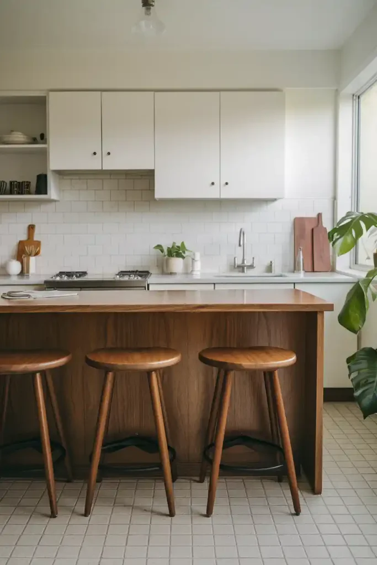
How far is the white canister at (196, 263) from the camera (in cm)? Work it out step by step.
Edge pixels: (196, 251), (195, 275)
Real span ≈ 20.6 cm
Apparent span = √((196 − 195)² + (275 − 251)²) = 24 px
Focal length ≈ 570 px
Depth = focal length × real span ÷ apparent span = 570 × 20.6 ÷ 24 = 489.2 cm
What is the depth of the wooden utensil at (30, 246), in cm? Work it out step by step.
Edge pixels: (33, 224), (21, 264)
Real span ≈ 37.3 cm
Apparent span = √((33 − 21)² + (264 − 224)²) = 42 px
Depth = focal length × real span ÷ apparent span = 570 × 37.3 ÷ 42 = 506.2 cm
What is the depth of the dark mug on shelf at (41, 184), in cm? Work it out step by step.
Edge pixels: (41, 173), (41, 195)
Real span ≈ 18.6 cm
Apparent span = 195 − 173 = 22 px
Depth = focal length × real span ÷ apparent span = 570 × 18.6 ÷ 22 = 481.9 cm
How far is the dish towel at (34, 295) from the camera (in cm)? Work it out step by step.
Edge pixels: (1, 296), (78, 294)
Real span ≈ 39.4 cm
Apparent span = √((78 − 1)² + (296 − 294)²) = 77 px
Depth = focal length × real span ÷ apparent span = 570 × 39.4 ÷ 77 = 291.7 cm
